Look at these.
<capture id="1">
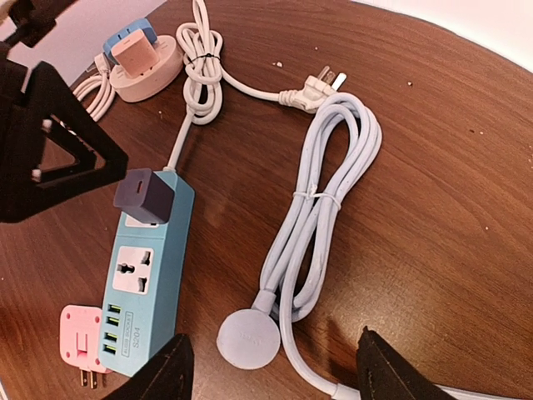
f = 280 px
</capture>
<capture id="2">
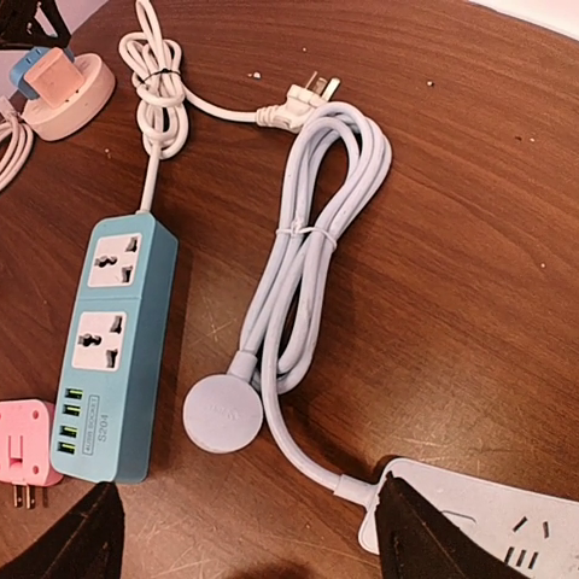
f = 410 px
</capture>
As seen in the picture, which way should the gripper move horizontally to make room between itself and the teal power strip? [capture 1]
right
